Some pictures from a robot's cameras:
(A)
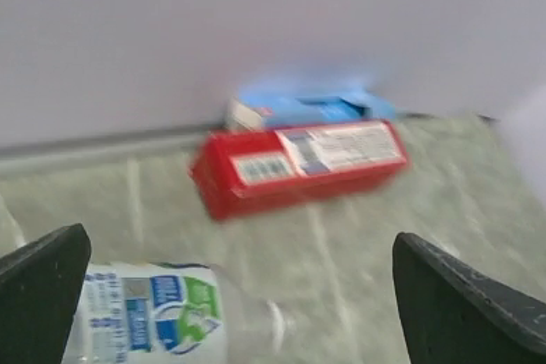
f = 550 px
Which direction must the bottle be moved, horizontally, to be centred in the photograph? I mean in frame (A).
right
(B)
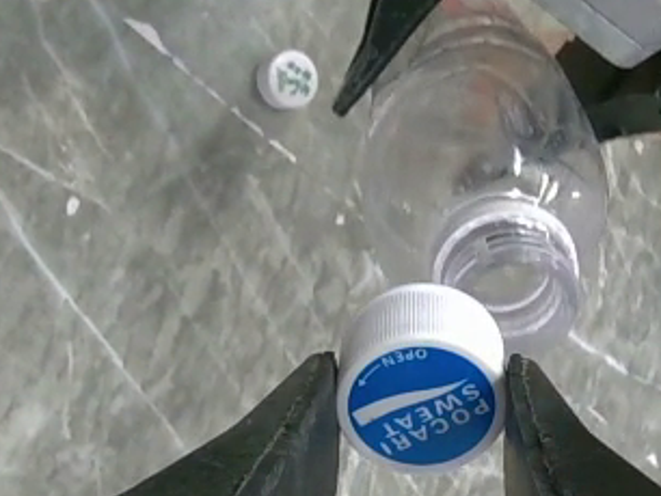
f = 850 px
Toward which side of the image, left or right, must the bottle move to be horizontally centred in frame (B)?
left
